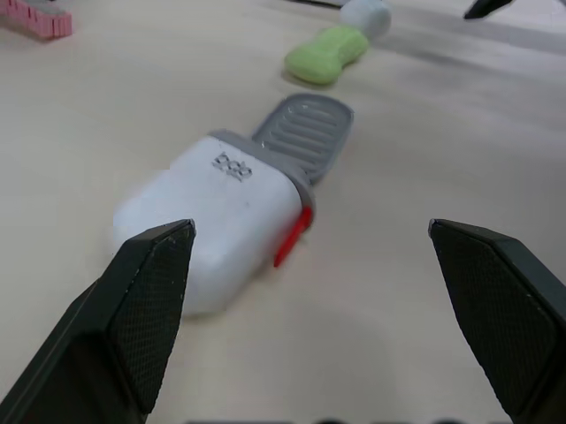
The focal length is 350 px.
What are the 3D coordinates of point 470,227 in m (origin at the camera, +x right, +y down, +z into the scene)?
(0.048, 0.004, 0.090)

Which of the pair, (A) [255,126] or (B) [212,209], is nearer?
(B) [212,209]

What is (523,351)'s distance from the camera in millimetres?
64

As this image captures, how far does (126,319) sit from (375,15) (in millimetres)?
368

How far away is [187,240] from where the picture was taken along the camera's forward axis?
98 millimetres

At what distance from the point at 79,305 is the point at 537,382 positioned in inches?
3.24

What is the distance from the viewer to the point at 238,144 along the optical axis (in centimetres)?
17.7

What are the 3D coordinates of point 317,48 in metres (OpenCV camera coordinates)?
(0.027, -0.139, 0.296)

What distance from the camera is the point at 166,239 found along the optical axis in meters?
0.081

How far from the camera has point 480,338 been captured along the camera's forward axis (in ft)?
0.253

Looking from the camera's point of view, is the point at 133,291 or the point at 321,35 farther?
the point at 321,35

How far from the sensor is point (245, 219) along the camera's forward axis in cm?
14.7

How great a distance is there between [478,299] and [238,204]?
0.099 metres

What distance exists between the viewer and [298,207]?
0.166 m

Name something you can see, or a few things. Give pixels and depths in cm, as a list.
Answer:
- white soap case (222,208): 14.9 cm
- logo (232,164): 16.6 cm

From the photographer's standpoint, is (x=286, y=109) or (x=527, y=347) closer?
(x=527, y=347)

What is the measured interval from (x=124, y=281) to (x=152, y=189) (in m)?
0.099

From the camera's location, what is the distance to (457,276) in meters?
0.088
